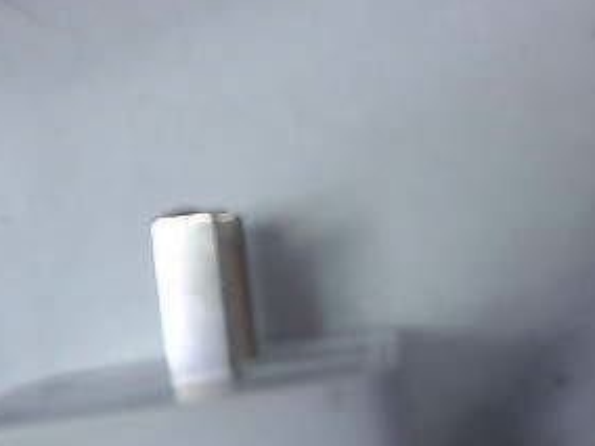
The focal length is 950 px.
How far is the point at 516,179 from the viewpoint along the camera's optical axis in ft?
0.365

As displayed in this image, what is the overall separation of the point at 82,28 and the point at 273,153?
1.05 inches

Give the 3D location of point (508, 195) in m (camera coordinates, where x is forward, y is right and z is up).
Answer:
(0.111, 0.024, 0.003)

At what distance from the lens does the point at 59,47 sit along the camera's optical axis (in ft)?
0.378

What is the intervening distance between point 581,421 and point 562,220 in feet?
0.078

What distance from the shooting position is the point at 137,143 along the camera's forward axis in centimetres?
11.5

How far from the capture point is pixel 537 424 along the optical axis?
0.365 feet

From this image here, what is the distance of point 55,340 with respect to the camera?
115 millimetres

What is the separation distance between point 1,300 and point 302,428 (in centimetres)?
5.8

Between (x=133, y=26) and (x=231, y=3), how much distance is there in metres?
0.012

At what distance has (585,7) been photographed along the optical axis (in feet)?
0.363

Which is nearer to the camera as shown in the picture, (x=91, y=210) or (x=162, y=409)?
(x=162, y=409)

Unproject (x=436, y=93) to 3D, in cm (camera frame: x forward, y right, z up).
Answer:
(11.2, 1.6, 1.5)

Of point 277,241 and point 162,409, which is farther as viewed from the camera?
point 277,241

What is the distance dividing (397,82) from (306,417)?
5.2cm

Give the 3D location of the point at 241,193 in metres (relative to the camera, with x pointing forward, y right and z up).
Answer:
(0.114, -0.007, 0.003)

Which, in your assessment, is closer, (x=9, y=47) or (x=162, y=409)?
(x=162, y=409)

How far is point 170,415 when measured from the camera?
0.237 ft

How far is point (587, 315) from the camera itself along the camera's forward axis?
11.1 cm

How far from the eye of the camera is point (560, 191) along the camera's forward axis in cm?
11.1

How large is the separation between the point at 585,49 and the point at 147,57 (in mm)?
50
